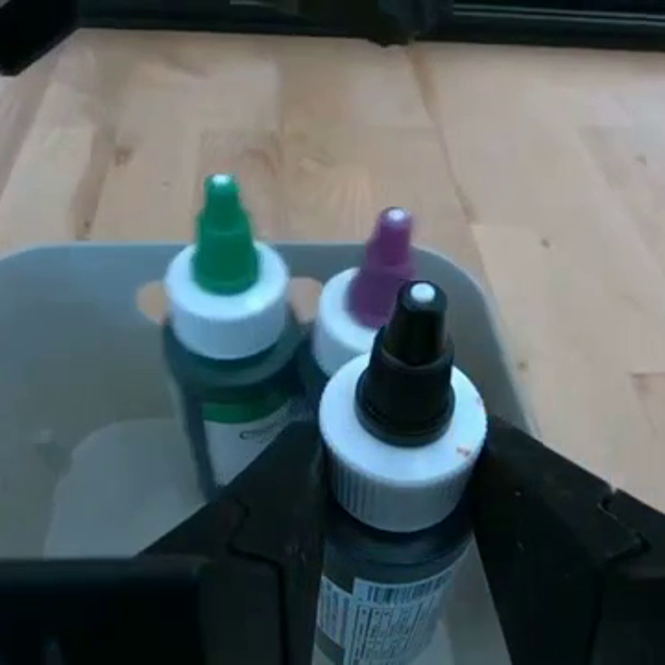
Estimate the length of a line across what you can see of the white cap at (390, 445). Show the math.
Real size: about 2.3 cm
Edge pixels: (322, 434), (476, 459)
Apparent size = sqrt((476 - 322)^2 + (459 - 434)^2) = 156 px
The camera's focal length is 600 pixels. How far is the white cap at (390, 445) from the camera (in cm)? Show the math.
Distance = focal length * real size / apparent size = 600 * 2.3 / 156 = 8.8 cm
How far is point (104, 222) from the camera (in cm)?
28.8
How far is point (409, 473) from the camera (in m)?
0.09
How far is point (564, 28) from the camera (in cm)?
45.3
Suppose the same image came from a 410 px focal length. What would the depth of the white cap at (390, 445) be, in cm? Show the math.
Distance = focal length * real size / apparent size = 410 * 2.3 / 156 = 6.0 cm
